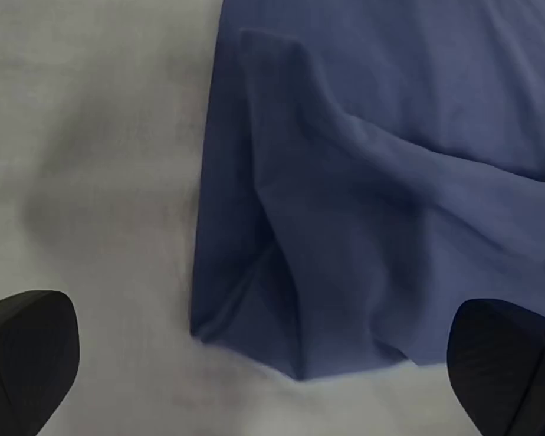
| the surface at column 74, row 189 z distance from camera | 0.124 metres |
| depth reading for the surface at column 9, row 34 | 0.120 metres |
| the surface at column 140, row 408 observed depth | 0.122 metres |
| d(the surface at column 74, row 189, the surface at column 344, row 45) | 0.147 metres |
